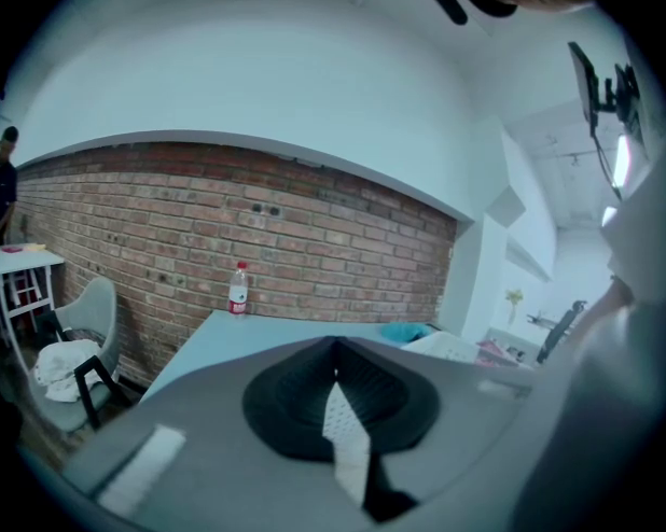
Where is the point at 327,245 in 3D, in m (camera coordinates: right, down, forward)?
(-0.025, -0.090, 0.688)

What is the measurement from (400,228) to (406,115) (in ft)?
1.867

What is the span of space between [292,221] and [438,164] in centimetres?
75.8

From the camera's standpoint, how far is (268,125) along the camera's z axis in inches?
16.71

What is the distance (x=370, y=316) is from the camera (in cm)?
80.1

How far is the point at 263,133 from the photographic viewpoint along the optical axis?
42.5 cm

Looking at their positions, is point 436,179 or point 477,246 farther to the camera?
point 477,246

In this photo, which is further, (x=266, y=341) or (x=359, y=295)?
(x=359, y=295)

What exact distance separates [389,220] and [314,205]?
37.4cm

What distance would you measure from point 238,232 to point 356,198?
519 mm

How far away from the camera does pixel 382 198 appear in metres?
0.729

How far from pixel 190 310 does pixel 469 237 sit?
1508mm

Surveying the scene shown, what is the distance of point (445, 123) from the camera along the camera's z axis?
634 mm

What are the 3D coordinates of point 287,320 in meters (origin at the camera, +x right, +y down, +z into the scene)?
(-0.197, 0.237, 0.674)

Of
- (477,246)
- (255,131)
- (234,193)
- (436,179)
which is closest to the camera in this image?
(255,131)

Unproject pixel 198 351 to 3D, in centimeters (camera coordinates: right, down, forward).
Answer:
(-37.5, 24.6, 35.2)

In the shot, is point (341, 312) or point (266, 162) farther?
point (341, 312)

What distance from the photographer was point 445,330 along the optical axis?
2.746 feet

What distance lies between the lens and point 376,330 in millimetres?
742

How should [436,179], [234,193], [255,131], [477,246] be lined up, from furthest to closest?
[477,246], [436,179], [234,193], [255,131]

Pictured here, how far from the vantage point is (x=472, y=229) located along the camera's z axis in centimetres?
79.5

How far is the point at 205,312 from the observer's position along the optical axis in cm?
57.7

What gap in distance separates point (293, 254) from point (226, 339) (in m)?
0.397
